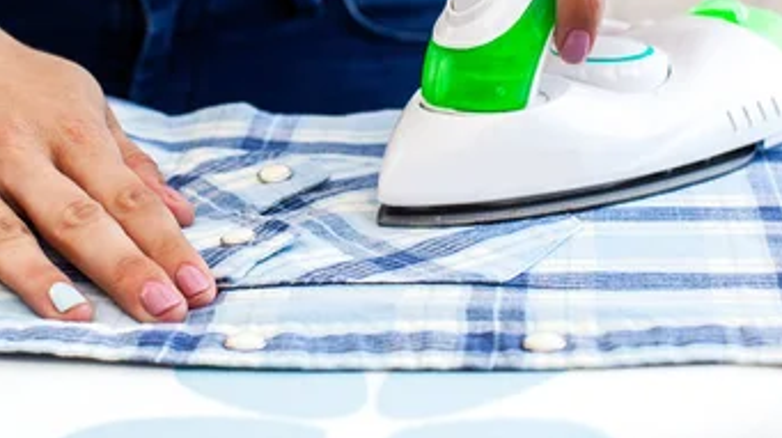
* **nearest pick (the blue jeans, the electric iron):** the electric iron
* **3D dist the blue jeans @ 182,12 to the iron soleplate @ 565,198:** 28 centimetres
